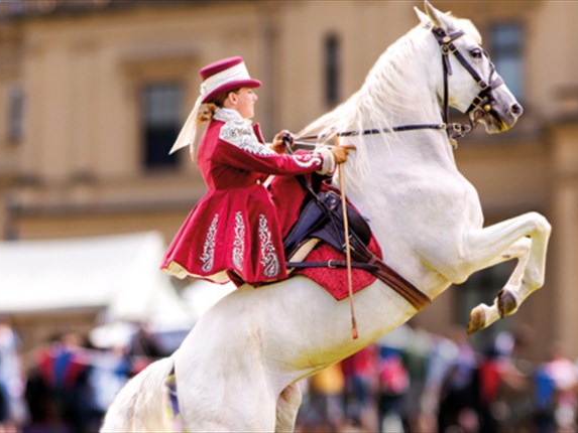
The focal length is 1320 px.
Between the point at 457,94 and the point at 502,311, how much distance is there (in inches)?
49.2

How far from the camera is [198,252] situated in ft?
22.8

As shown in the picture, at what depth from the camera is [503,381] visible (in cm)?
2048

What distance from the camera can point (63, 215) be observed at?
39644 mm

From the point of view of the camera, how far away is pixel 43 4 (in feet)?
135

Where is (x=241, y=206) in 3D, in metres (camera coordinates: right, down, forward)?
(-0.25, -0.05, 6.90)

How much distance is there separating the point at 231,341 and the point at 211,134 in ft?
3.61

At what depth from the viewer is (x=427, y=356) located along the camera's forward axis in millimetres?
23092

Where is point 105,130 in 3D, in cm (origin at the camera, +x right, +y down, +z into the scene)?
(-553, -260, 3976)

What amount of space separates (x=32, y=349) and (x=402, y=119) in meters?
30.4

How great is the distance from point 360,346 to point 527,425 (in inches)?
589

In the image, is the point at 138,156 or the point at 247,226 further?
the point at 138,156

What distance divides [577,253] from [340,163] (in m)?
25.5

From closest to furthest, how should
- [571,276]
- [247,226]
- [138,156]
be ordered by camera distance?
[247,226]
[571,276]
[138,156]

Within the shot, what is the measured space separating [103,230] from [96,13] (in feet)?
21.5

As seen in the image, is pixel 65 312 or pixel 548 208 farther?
pixel 548 208

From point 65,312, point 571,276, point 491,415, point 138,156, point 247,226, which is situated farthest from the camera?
point 138,156

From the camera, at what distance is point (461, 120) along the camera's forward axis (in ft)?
99.5

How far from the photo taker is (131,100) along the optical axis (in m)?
39.9

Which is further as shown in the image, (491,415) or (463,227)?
(491,415)

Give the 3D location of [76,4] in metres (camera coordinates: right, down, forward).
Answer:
(-6.47, -6.46, 40.17)

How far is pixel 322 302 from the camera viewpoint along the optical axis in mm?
6866

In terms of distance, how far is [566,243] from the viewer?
31796 mm
